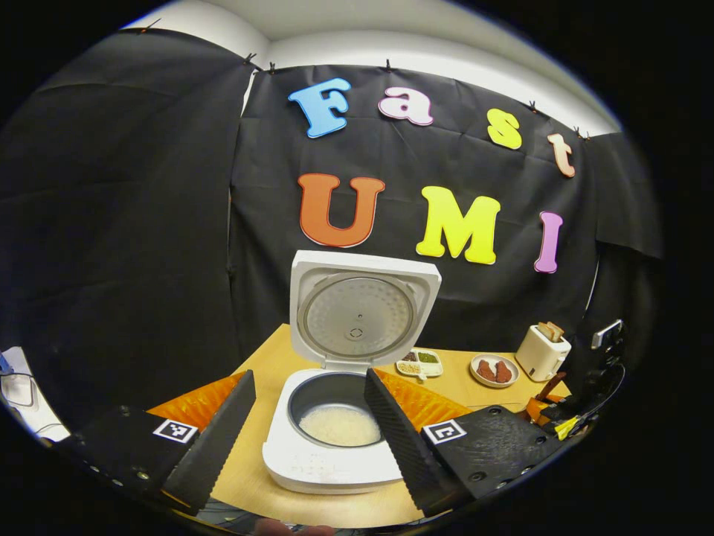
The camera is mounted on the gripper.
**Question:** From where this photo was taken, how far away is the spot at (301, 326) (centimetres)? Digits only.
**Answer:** 35.7

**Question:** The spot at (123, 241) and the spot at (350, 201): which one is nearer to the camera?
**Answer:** spot at (123, 241)

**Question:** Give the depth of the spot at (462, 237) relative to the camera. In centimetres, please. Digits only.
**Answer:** 82.5

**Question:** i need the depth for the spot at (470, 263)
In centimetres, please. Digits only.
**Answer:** 83.6

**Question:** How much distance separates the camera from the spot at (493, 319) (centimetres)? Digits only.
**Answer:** 84.8

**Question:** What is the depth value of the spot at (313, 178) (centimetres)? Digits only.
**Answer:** 78.0

